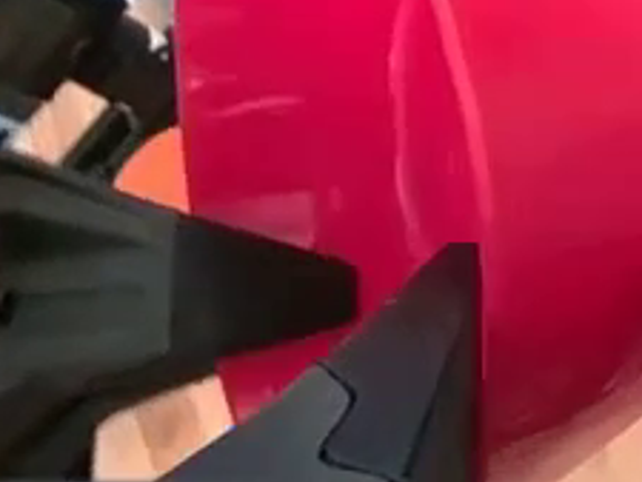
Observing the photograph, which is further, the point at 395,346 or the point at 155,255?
the point at 155,255

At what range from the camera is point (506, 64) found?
9.5 centimetres

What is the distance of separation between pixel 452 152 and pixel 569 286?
8.3cm

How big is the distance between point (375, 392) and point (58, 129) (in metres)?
0.74

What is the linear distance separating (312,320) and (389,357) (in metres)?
0.11

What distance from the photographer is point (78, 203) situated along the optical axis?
0.19 metres

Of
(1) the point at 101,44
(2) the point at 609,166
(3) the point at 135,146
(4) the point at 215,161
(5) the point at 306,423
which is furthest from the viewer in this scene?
(3) the point at 135,146

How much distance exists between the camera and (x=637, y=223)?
10.2cm

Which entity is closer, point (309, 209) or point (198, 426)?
point (309, 209)

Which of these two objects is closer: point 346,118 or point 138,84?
point 346,118

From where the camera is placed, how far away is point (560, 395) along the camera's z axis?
0.10 meters

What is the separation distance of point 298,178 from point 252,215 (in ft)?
0.04

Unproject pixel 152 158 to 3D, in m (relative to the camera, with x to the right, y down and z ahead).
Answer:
(-0.101, -0.053, 0.605)

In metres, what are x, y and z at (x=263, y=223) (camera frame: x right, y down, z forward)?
(-0.012, -0.004, 0.210)

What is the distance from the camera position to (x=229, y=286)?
188 mm

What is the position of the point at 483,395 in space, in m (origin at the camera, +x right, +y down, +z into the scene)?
(0.017, 0.016, 0.096)

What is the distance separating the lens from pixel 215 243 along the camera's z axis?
0.622 ft

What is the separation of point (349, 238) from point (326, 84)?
0.109 ft

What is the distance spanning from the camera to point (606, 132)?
0.10 metres

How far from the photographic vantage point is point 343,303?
0.632 ft

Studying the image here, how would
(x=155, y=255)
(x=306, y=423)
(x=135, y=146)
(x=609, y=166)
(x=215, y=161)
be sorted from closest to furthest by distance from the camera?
(x=306, y=423) → (x=609, y=166) → (x=155, y=255) → (x=215, y=161) → (x=135, y=146)

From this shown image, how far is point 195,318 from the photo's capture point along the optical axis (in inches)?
7.25
